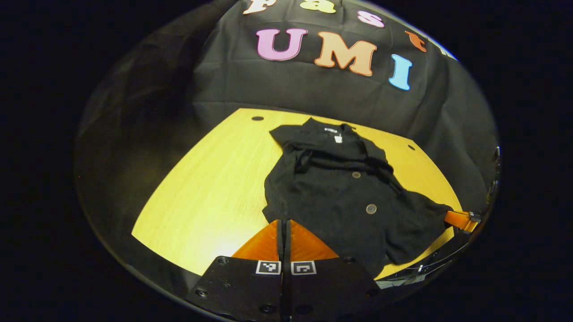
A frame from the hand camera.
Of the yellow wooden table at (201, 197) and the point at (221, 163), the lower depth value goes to the yellow wooden table at (201, 197).
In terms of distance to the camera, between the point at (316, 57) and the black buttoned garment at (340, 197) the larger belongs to the point at (316, 57).
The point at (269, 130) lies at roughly forty-seven centimetres from the camera.
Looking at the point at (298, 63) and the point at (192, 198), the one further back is the point at (298, 63).
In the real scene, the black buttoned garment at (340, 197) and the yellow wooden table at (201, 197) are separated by twenty-seven centimetres, point to point.
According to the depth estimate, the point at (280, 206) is twenty-three centimetres from the camera.
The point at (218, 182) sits twenty-seven centimetres from the camera.
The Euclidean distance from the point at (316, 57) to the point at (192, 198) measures eighty-six centimetres.
